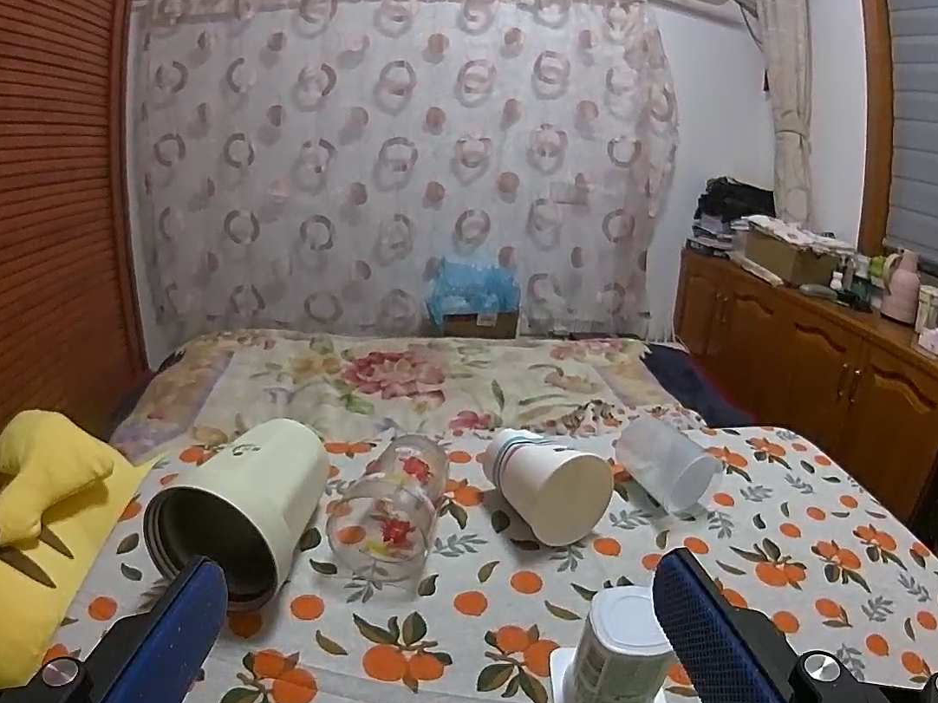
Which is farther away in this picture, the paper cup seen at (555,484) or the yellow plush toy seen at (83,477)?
That's the yellow plush toy.

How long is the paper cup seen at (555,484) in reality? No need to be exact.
It measures roughly 98 millimeters.

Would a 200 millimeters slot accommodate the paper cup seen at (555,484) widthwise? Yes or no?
Yes.

